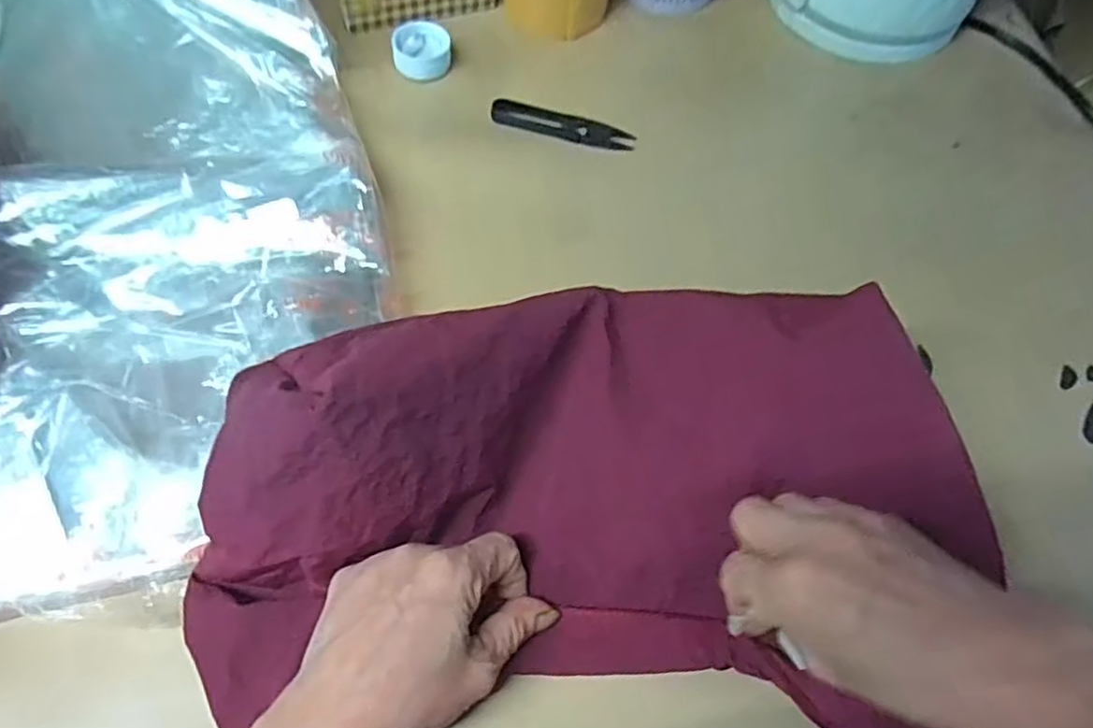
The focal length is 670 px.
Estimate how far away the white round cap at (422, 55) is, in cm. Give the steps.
Edge pixels: (421, 19), (421, 83)
Real size ≈ 4.7 cm
Size in pixels = 83 - 19 = 64 px
Distance = focal length · real size / size in pixels = 670 · 4.7 / 64 = 49.2 cm
